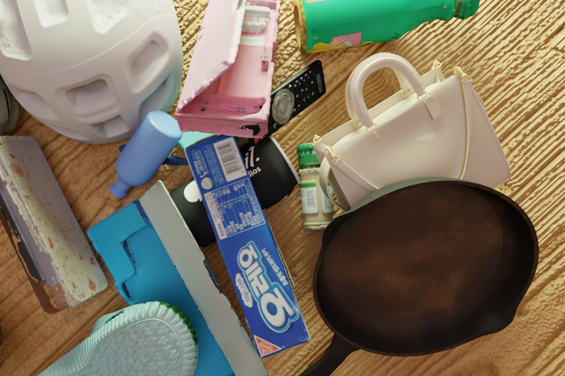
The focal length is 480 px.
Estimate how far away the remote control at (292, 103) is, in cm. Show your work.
Opposite edges: (320, 61), (266, 135)
Physical size parallel to the image plane ≈ 10.9 cm
Size in the image = √((320 - 266)² + (135 - 61)²) = 92 px
Distance = focal length · physical size / size in the image = 480 · 10.9 / 92 = 56.9 cm
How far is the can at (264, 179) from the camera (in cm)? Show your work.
Opposite edges: (184, 221), (286, 157)
Physical size parallel to the image plane ≈ 14.4 cm
Size in the image = √((286 - 184)² + (221 - 157)²) = 120 px
Distance = focal length · physical size / size in the image = 480 · 14.4 / 120 = 57.6 cm
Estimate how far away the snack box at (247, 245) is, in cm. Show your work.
Opposite edges: (209, 138), (285, 350)
Physical size parallel to the image plane ≈ 23.6 cm
Size in the image = √((285 - 209)² + (350 - 138)²) = 225 px
Distance = focal length · physical size / size in the image = 480 · 23.6 / 225 = 50.3 cm
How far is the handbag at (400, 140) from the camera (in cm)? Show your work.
Opposite edges: (314, 143), (500, 144)
Physical size parallel to the image plane ≈ 20.6 cm
Size in the image = √((500 - 314)² + (144 - 143)²) = 186 px
Distance = focal length · physical size / size in the image = 480 · 20.6 / 186 = 53.2 cm
